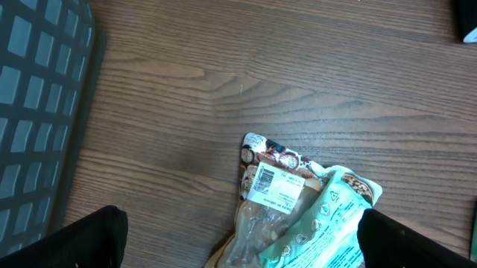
fingers to the teal packet at (318, 244) forward along the approach axis:
84 millimeters
finger alignment to the teal packet at (318, 244):
Right: 73 millimeters and down: 116 millimeters
